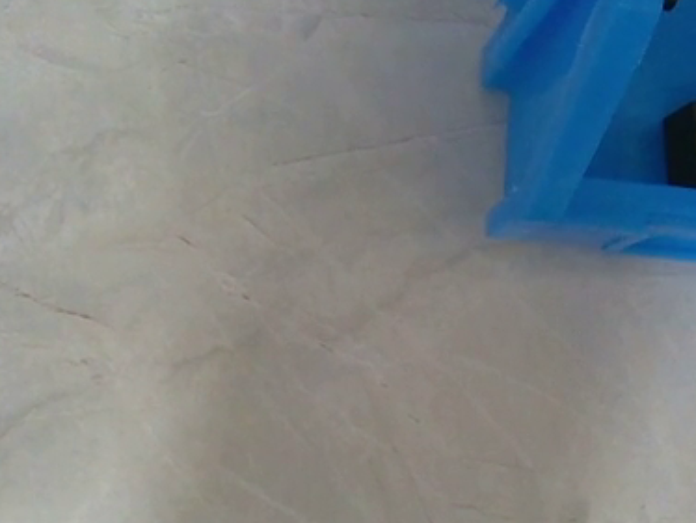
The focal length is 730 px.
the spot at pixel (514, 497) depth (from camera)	0.250 m.
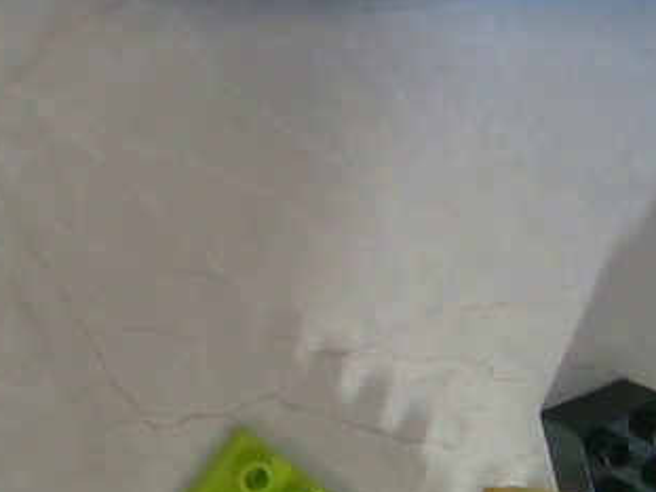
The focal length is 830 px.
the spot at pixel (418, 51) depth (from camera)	0.242 m.
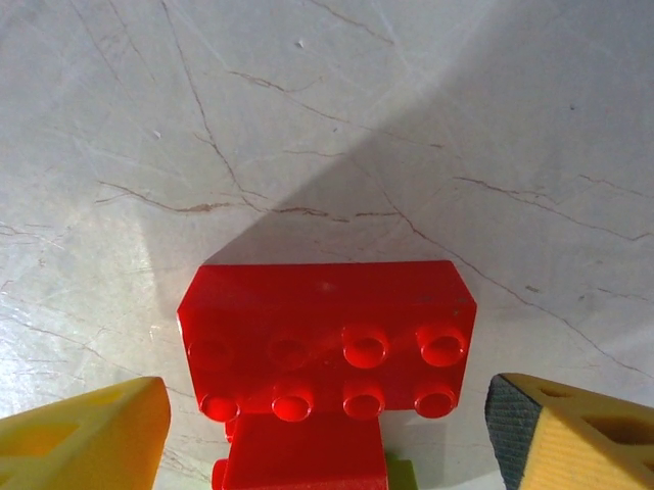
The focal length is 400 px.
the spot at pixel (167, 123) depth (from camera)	0.085 m.
